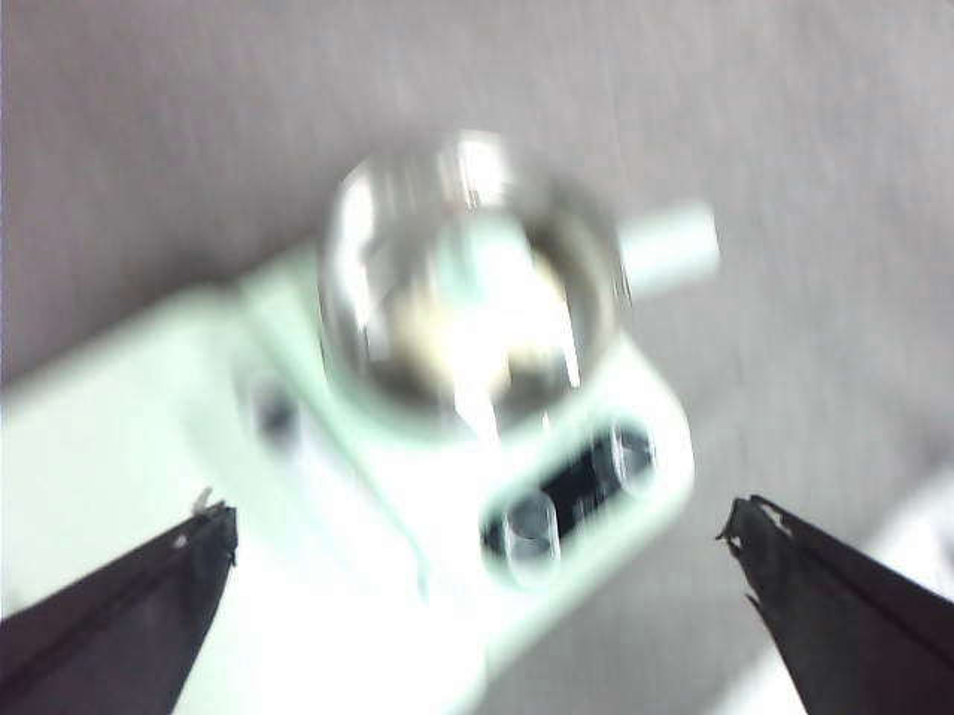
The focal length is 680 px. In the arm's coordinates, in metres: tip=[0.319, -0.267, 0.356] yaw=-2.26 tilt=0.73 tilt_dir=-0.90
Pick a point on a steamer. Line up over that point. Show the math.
Steamer: at (477, 285)
Going straight down, the gripper lands at: (412, 574)
Error right in the image ≈ 0.020 m
Error up in the image ≈ 0.119 m
Image right, in the arm's axes = (cos(yaw), sin(yaw)) = (cos(-2.26), sin(-2.26)) = (-0.636, -0.772)
Image up, in the arm's axes = (-sin(yaw), cos(yaw)) = (0.772, -0.636)
Move = error right × image right + error up × image up = 0.020 × (-0.636, -0.772) + 0.119 × (0.772, -0.636) = (0.079, -0.091) m
Target = tip + move = (0.319, -0.267) + (0.079, -0.091) = (0.398, -0.358) m
Length of the move = √(0.079² + (-0.091)²) = 0.121 m
Lined up before moving (within 0.02 m)? 0.121 ≥ 0.02, so no
